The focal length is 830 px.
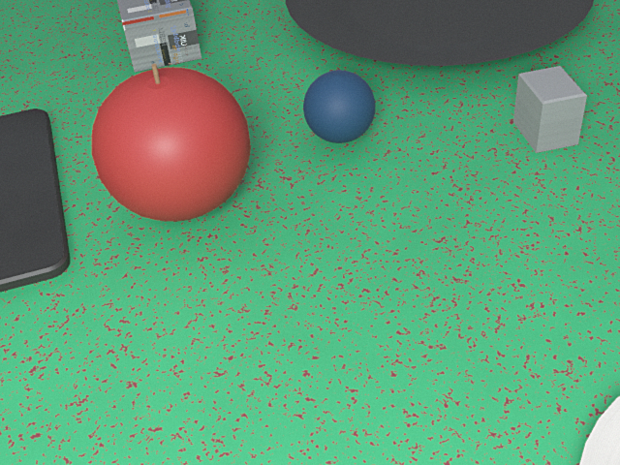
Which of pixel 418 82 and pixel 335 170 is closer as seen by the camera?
pixel 335 170

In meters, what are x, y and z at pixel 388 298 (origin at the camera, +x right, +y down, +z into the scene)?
(0.038, 0.032, 0.401)

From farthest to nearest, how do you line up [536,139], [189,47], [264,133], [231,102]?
1. [189,47]
2. [264,133]
3. [536,139]
4. [231,102]

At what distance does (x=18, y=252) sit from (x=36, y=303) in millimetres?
34

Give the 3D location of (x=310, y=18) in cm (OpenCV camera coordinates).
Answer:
(0.0, -15.1, 58.5)

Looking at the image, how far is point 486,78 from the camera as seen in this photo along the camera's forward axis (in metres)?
0.538

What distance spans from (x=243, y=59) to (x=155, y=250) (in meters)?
0.195

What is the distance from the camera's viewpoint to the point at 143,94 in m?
0.411

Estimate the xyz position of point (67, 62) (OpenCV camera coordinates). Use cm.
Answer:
(-17.4, -12.2, 59.3)

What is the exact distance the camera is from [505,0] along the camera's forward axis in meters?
0.606

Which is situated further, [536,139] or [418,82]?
[418,82]

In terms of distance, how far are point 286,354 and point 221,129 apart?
4.63 inches

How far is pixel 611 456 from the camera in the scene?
1.020 feet

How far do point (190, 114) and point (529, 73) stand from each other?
0.200m

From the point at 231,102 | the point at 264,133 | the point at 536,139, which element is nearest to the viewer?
the point at 231,102

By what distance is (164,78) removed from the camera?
41.9 centimetres

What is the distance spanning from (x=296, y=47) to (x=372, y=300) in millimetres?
250

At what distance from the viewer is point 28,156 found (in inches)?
19.54

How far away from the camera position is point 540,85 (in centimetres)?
46.4

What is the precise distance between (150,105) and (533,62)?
10.74 inches

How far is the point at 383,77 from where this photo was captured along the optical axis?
54.9 cm

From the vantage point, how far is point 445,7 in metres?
0.605

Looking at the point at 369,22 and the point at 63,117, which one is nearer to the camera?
the point at 63,117
